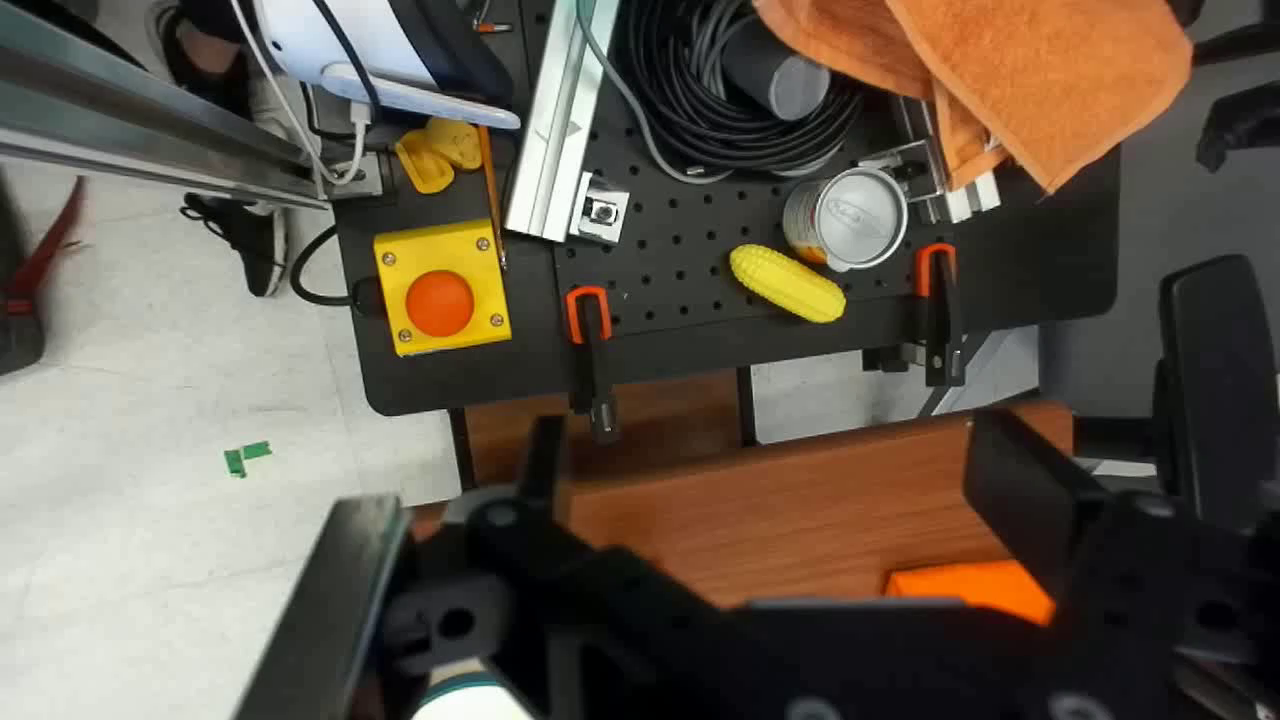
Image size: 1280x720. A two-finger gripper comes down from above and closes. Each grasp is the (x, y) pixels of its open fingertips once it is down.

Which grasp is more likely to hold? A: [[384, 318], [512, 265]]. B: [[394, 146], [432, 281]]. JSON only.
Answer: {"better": "A", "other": "blocked"}

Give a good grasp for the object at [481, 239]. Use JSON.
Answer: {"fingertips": [[377, 295], [516, 275]]}

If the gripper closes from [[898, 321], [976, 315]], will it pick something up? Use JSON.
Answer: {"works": true}

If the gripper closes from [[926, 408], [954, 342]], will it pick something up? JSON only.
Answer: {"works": false, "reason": "finger_hits_object"}

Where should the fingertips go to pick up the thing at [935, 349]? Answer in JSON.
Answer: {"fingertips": [[897, 337], [979, 312]]}

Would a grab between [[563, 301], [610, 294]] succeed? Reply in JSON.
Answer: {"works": false, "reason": "off_balance"}

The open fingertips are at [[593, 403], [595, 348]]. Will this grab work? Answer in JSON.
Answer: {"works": false, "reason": "too_narrow"}

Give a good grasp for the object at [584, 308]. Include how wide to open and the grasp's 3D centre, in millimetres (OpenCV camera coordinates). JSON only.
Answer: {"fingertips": [[566, 368], [620, 357]], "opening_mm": 40, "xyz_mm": [-32, 2, 526]}

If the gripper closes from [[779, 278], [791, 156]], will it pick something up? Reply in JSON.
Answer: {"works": false, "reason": "slips"}

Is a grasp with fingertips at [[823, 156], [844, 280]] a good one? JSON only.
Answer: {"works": true}

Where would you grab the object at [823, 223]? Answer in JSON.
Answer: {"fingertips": [[835, 280], [840, 156]]}

